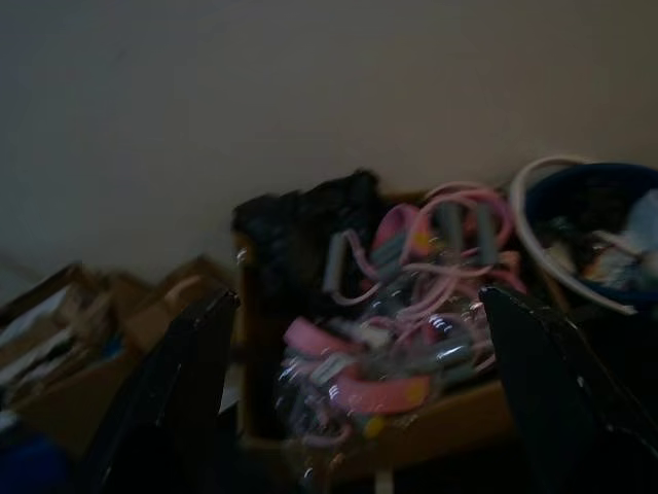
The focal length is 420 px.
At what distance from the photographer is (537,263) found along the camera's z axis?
0.677 meters

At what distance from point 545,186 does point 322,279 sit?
44.9 centimetres

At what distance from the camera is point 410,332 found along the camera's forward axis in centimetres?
65.2

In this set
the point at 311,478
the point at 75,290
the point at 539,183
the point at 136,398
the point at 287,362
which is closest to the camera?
the point at 136,398

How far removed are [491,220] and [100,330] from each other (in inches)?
31.70

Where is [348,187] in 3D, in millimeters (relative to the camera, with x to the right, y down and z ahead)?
(28, -113, 821)

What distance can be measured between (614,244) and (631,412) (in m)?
0.817

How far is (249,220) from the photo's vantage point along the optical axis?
77.1 cm

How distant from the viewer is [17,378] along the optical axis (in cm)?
84.8

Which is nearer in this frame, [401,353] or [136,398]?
[136,398]

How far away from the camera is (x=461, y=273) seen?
65.2 centimetres

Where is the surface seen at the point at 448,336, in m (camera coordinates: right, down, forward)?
(0.171, 0.134, 0.627)

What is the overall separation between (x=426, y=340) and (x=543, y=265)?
0.740 feet

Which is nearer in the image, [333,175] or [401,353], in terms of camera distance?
[401,353]

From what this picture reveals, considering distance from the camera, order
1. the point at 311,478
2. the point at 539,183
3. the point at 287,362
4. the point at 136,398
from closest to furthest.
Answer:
the point at 136,398, the point at 311,478, the point at 287,362, the point at 539,183

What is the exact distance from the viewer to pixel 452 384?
60.6cm

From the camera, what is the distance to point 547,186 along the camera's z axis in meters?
0.785

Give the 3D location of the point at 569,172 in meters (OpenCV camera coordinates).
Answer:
(0.440, -0.138, 0.787)

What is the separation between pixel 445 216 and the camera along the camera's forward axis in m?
0.706

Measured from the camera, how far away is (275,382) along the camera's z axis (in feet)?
2.090

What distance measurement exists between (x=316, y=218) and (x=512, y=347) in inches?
26.95

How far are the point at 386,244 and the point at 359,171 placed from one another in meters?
0.200

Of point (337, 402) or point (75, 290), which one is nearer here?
point (337, 402)
